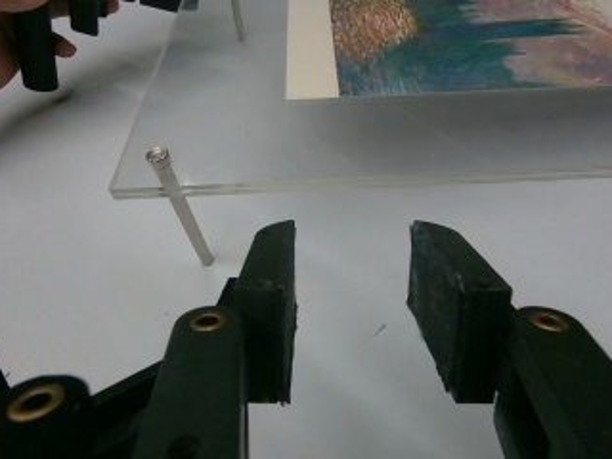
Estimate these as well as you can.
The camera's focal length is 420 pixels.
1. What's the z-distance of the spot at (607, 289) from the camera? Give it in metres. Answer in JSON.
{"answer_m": 0.152}
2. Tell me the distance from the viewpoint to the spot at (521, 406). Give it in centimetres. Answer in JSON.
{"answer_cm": 6.5}
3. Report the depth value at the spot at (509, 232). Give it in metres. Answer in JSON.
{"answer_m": 0.177}
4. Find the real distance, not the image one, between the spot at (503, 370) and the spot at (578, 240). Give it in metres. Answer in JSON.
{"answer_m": 0.129}
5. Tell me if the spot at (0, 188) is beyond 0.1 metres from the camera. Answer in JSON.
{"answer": true}
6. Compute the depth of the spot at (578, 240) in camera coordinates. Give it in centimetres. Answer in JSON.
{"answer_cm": 16.8}
